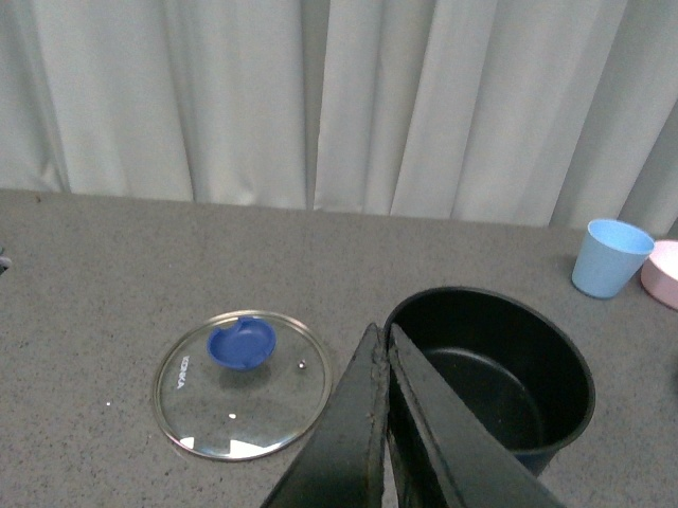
So that the arms' paths don't cross, which object should the left-hand arm in the image handle, the lid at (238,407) or the cup?
A. the lid
B. the cup
-> A
Which direction, left or right, would the cup need to go to end up on the other side of the lid as seen by the camera?
A. left
B. right
-> A
If the picture were mirrored top-to-bottom, would the lid then sit nearer the top edge than the cup?
A. yes
B. no
-> A
